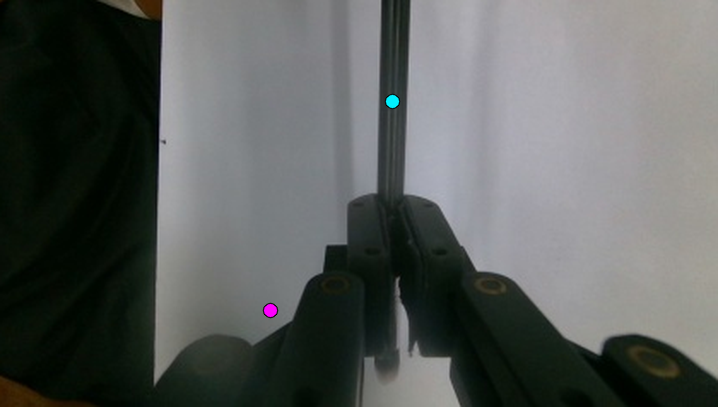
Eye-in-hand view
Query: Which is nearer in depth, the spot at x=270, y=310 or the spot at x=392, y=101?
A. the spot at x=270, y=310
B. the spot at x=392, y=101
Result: B
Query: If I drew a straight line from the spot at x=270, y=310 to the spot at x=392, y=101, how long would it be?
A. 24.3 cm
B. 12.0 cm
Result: B
